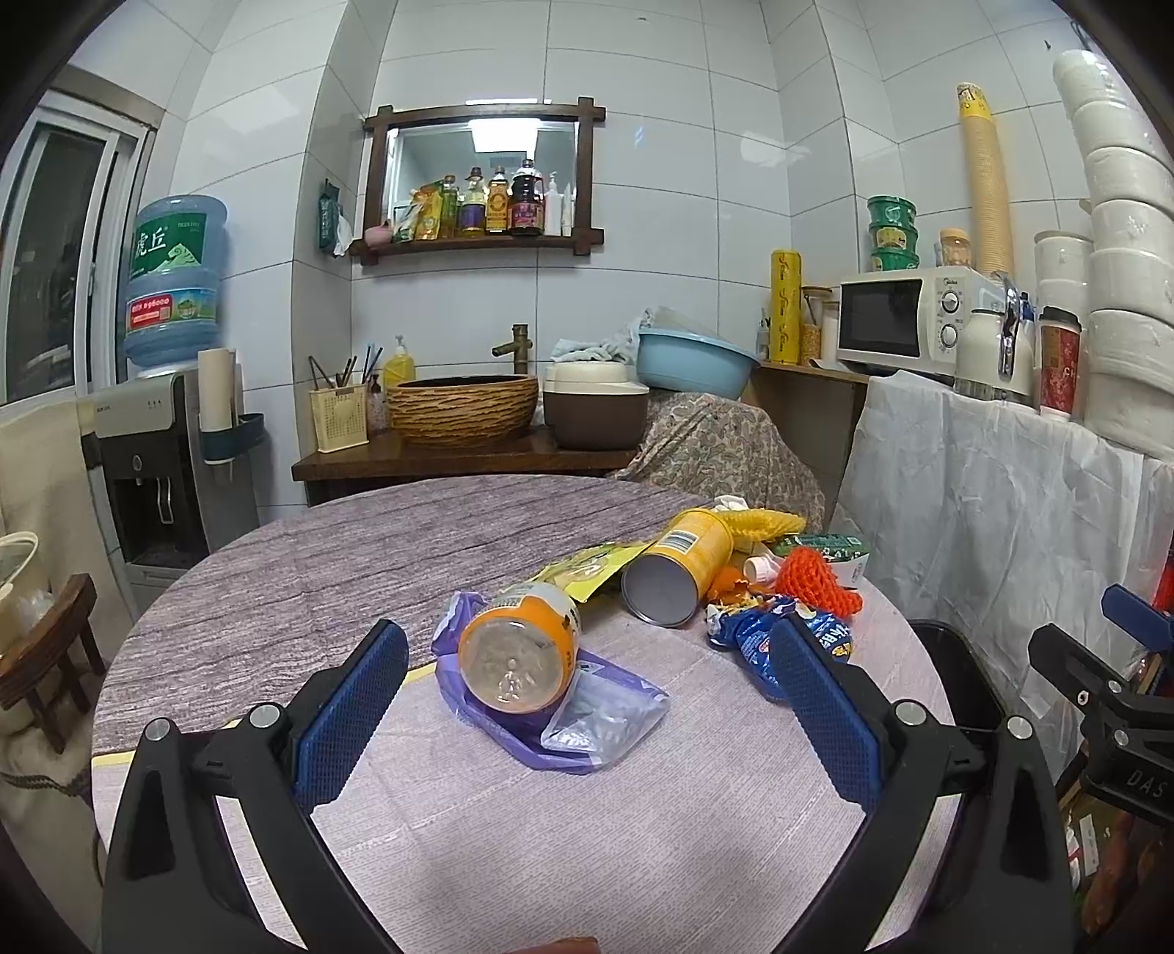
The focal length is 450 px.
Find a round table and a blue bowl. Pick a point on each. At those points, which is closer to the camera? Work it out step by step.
Round table: at (309, 588), depth: about 38.2 cm
Blue bowl: at (694, 360), depth: about 102.7 cm
Compare the depths: 38.2 < 102.7
Closer: round table
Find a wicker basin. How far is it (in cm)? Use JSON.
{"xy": [463, 408], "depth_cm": 93.3}
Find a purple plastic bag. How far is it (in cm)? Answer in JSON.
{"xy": [588, 723], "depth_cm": 22.6}
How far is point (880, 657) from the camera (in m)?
0.301
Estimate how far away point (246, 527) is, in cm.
86.6
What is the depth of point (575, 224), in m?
1.188
